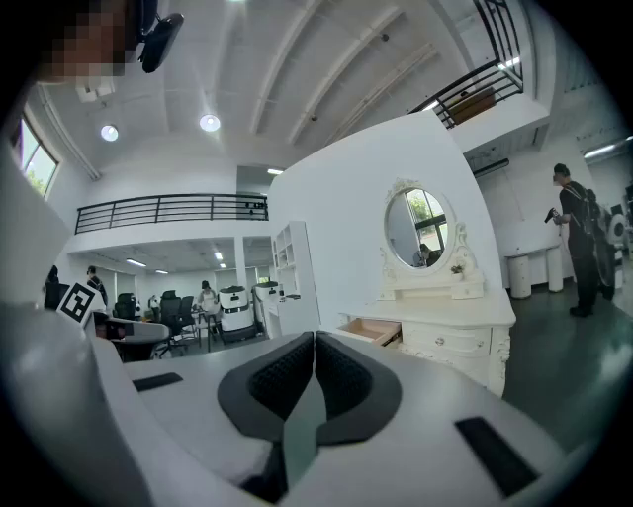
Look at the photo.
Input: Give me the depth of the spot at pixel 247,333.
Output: Around 258.9 cm
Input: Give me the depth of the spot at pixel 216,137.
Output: Around 384.0 cm
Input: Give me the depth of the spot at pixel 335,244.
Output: Around 172.0 cm
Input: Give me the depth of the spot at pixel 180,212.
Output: Around 302.5 cm
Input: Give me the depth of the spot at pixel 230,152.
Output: Around 416.2 cm
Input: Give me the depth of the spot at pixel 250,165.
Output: Around 451.6 cm
